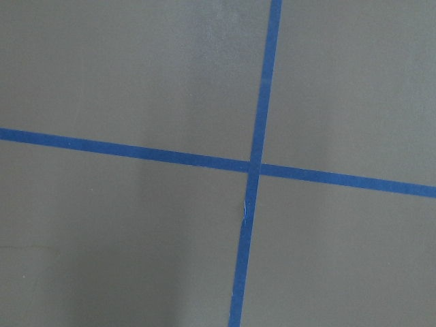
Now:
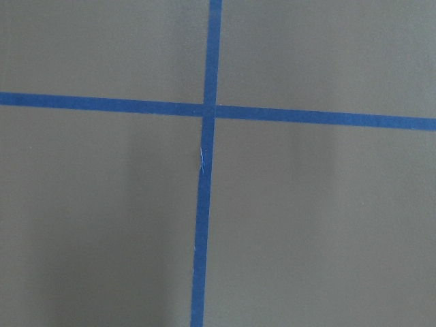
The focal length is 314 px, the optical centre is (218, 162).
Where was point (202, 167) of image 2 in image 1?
[245, 218]
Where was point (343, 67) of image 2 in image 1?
[376, 137]
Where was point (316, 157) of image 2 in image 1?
[348, 217]
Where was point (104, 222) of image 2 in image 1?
[151, 263]
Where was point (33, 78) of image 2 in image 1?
[99, 127]
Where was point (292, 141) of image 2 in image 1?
[328, 201]
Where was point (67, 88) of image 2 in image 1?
[129, 138]
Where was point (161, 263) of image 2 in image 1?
[200, 306]
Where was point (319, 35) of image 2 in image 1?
[356, 108]
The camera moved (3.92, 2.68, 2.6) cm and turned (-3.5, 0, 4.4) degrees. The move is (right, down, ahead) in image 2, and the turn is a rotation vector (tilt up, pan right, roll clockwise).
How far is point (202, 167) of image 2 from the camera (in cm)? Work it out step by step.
In image 1: (245, 218)
Lens distortion: small
With the camera's turn undone = (245, 218) rotated by (3.5, 0, -4.4) degrees = (248, 196)
Disparity in x = 248 - 202 = 46 px
Pixels from centre = 248 - 218 = 30 px
Depth = (focal length * move right - pixels from centre * move ahead) / disparity = (314 * 3.92 - 30 * 2.6) / 46 = (1230.88 - 78) / 46 = 1152.88 / 46 = 25.1 cm
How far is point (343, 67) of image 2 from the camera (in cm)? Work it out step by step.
In image 1: (376, 137)
Lens distortion: small
With the camera's turn undone = (376, 137) rotated by (3.5, 0, -4.4) degrees = (374, 105)
Disparity in y = 105 - 67 = 38 px
Pixels from centre = 105 - 162 = -57 px
Depth = (focal length * move down - pixels from centre * move ahead) / disparity = (314 * 2.68 - (-57) * 2.6) / 38 = (841.52 - (-148.2)) / 38 = 989.72 / 38 = 26.0 cm
